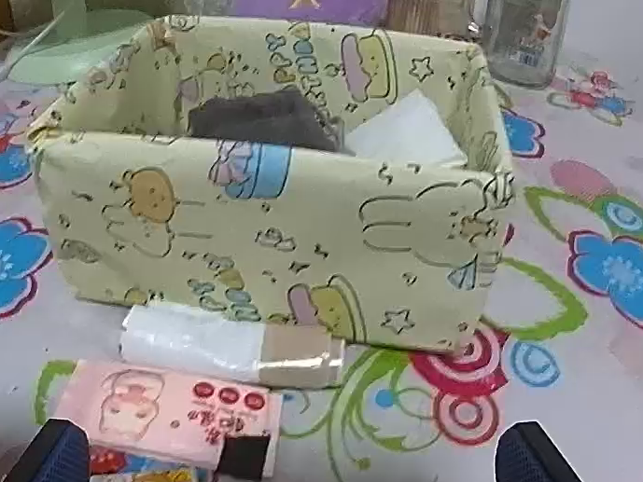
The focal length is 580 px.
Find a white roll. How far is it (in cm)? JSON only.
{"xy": [231, 343], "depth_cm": 24.4}
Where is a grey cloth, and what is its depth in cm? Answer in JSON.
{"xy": [264, 119], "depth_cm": 26.4}
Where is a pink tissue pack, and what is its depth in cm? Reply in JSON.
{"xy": [171, 408], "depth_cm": 22.5}
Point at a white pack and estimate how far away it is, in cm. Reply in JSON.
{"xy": [404, 138], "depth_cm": 26.6}
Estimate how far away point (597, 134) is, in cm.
43.3
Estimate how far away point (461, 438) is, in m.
0.23
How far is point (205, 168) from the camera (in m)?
0.20
